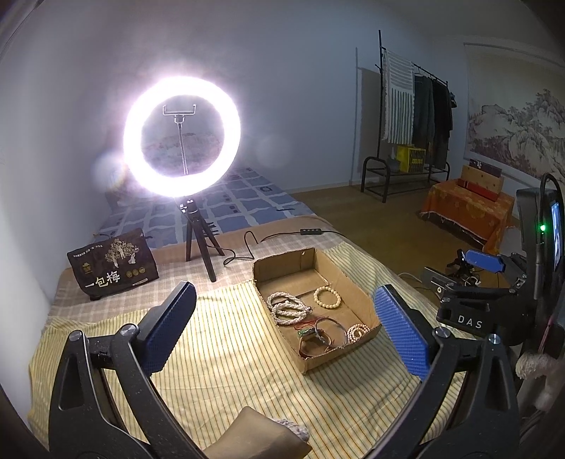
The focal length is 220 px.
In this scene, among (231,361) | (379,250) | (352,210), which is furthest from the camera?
(352,210)

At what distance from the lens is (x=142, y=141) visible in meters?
0.356

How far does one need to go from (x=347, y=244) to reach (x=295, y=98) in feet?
5.183

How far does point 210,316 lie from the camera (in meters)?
0.404

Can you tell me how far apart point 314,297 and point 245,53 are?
5.998 feet

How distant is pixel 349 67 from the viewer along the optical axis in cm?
172.5

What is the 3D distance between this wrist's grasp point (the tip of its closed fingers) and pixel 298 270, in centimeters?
41.0

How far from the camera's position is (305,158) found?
6.521ft

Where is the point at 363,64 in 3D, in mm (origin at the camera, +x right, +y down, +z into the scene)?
(853, -1700, 1755)

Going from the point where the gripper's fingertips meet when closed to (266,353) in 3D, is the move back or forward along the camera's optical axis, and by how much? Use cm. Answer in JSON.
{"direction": "forward", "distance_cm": 20.2}

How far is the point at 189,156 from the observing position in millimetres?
428

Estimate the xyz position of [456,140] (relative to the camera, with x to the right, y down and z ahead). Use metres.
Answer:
(2.536, -1.216, 2.274)

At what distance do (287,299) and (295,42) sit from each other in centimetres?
203.8

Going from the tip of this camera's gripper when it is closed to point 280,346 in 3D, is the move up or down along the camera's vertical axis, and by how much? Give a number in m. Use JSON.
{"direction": "down", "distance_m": 0.187}

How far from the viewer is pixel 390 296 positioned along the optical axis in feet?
0.308

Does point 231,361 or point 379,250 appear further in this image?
point 379,250

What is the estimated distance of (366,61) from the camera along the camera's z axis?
5.734 ft

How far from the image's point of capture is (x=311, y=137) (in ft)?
6.309

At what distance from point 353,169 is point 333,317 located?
2.111m

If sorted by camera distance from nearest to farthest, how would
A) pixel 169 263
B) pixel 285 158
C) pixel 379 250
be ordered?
pixel 169 263, pixel 379 250, pixel 285 158

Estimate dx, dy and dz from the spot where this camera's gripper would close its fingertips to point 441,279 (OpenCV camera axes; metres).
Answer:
(0.144, 0.016, 0.024)

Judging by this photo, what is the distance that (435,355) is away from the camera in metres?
0.054

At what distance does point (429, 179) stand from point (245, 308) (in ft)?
10.337

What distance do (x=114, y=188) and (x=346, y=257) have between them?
3.957 ft

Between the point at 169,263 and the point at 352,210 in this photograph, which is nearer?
the point at 169,263

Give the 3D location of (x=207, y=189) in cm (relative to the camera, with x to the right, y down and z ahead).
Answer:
(-44.0, -19.3, 120.2)

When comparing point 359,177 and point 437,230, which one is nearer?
point 437,230
